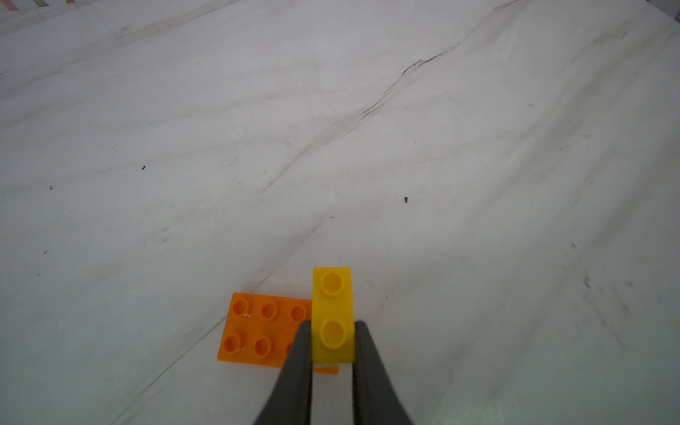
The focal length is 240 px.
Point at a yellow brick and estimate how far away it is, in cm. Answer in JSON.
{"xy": [331, 293], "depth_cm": 8.3}
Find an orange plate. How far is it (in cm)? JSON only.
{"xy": [263, 317], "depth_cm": 12.3}
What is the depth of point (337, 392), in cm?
6.2
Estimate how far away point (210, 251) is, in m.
0.157
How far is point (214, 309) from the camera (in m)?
0.142
